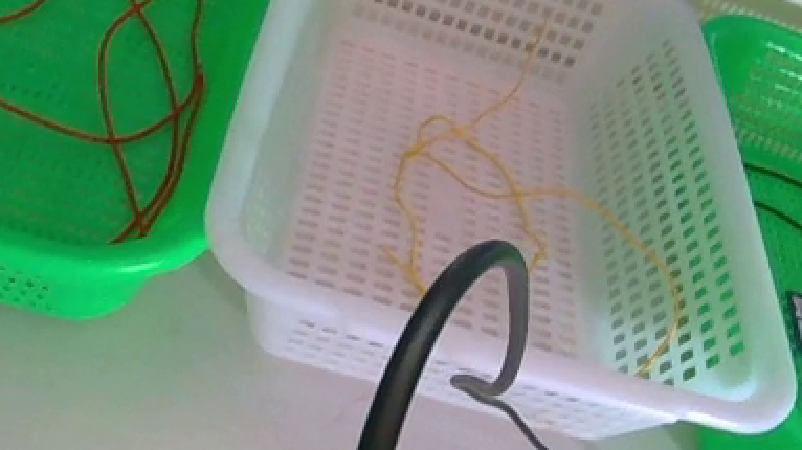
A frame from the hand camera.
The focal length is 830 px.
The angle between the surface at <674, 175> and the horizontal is 76 deg.
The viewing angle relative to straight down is 43 deg.
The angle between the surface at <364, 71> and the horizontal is 0 deg.
